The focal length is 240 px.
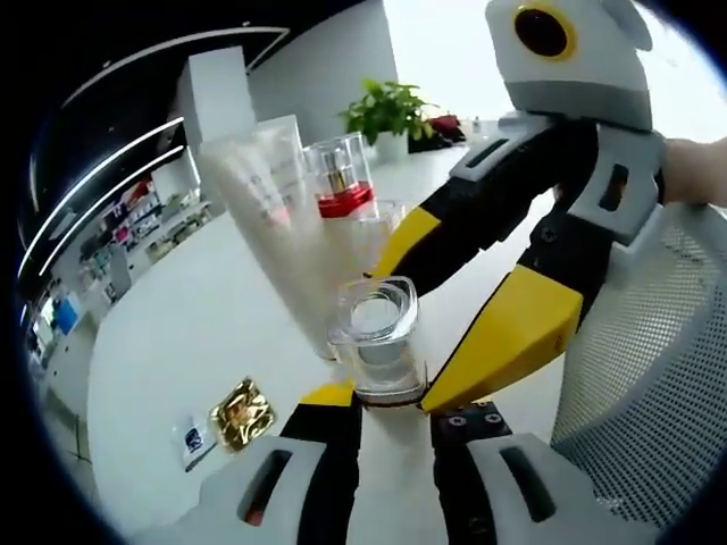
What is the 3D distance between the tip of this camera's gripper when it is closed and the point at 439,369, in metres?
0.070

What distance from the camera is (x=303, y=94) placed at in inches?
80.37

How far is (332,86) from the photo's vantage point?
6.274 feet

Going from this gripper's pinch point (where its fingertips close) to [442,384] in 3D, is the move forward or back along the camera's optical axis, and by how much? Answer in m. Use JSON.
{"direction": "back", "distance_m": 0.069}

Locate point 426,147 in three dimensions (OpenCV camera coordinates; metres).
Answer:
(0.180, -0.608, 0.977)

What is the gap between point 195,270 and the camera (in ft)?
1.416

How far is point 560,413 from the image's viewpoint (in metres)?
0.119

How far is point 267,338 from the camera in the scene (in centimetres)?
23.4

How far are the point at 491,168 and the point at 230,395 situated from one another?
268 mm

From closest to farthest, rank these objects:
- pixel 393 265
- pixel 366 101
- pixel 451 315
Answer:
pixel 393 265 < pixel 451 315 < pixel 366 101

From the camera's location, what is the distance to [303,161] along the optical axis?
4.60 inches

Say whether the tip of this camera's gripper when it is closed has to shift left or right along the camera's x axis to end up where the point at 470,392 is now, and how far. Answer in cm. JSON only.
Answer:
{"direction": "right", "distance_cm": 2.3}

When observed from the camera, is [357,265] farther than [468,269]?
No

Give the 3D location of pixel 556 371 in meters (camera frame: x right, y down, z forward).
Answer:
(0.134, 0.073, 0.147)

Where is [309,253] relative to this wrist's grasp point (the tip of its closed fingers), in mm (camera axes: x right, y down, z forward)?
(-40, -64, 2)

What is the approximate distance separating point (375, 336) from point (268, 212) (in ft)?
0.257

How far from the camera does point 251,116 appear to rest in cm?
188.5

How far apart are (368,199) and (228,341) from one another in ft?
0.773

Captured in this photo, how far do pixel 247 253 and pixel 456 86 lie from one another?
2.201m

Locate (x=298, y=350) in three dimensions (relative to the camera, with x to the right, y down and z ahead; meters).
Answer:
(-0.087, 0.069, 0.216)

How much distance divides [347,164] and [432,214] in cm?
7.9

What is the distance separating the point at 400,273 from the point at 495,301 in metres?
0.041

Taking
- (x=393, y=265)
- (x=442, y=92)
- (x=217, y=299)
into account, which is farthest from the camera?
(x=442, y=92)

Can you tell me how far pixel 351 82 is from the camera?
6.004 ft

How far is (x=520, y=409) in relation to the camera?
0.134 meters

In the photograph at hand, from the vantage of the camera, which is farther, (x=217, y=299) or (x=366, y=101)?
(x=366, y=101)

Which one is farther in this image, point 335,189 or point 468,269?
point 468,269
